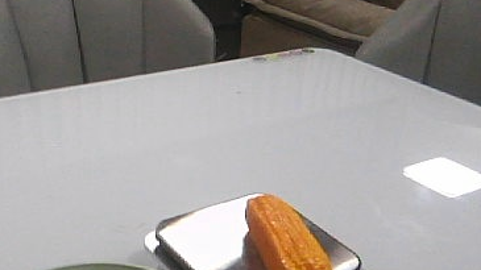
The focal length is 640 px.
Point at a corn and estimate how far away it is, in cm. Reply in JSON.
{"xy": [298, 264], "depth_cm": 46.7}
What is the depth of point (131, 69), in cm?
132.2
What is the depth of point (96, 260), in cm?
59.1
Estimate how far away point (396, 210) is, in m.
0.692
